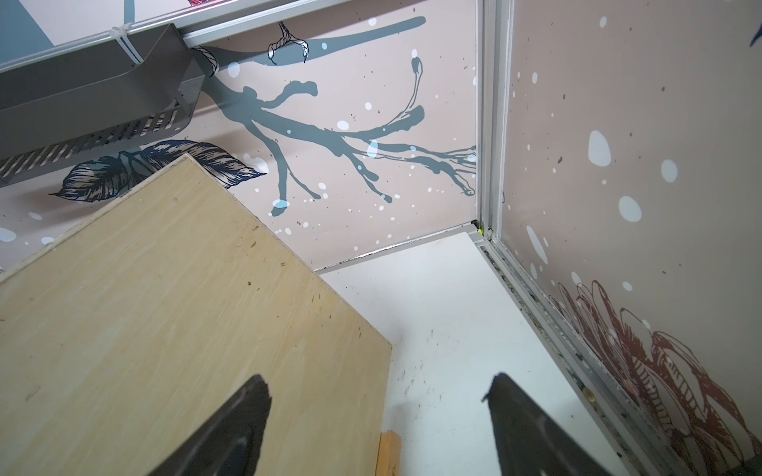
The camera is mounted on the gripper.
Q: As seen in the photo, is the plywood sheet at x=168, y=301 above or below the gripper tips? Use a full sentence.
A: In the photo, the plywood sheet at x=168, y=301 is above the gripper tips.
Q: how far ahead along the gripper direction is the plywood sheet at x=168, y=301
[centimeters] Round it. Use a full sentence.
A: Counting only the direction the gripper points, the plywood sheet at x=168, y=301 is ahead of the jaw tips by 7 cm.
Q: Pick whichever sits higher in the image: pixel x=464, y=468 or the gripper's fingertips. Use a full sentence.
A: The gripper's fingertips are higher in the image.
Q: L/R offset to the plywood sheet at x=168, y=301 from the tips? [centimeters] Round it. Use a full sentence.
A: To line the gripper up with the plywood sheet at x=168, y=301, it needs to move 14 cm left.
